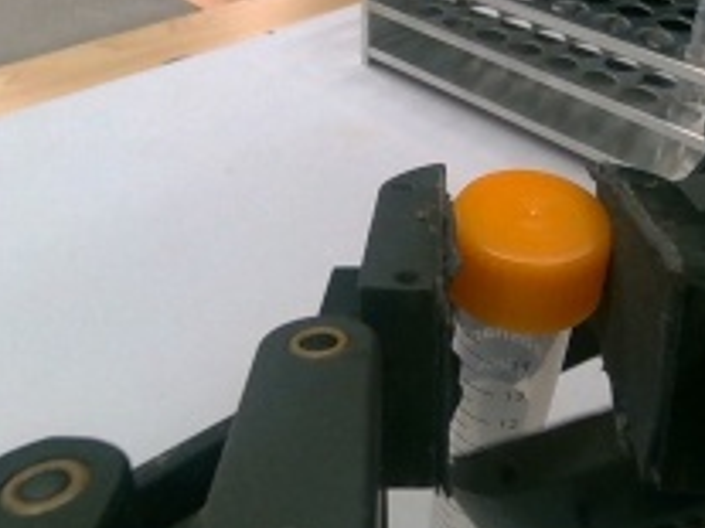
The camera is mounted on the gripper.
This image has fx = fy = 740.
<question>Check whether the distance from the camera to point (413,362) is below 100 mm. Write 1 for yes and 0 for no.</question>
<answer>1</answer>
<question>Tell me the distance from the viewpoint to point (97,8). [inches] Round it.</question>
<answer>88 in, roughly.</answer>
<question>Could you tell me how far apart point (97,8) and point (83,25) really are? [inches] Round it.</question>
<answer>About 5 in.</answer>
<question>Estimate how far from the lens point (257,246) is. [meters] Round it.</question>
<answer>About 0.33 m from the camera.</answer>
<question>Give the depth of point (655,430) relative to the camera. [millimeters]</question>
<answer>I'd estimate 77 mm.</answer>
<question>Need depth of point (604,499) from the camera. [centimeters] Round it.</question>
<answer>It's about 10 cm away.</answer>
